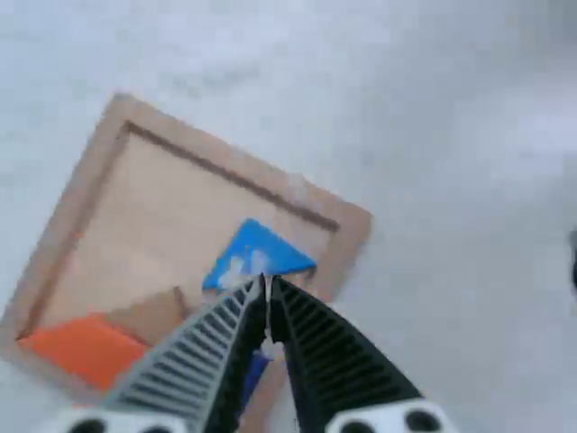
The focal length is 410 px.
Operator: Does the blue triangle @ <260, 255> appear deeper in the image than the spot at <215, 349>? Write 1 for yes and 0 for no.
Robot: 1
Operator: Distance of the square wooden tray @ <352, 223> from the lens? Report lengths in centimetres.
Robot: 17 cm
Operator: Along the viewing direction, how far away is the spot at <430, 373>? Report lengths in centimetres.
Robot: 16 cm
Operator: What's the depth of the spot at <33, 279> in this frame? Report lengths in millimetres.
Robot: 180 mm
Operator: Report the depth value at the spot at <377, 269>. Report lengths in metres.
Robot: 0.17 m
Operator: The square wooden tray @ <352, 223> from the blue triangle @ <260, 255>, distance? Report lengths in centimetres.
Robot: 4 cm
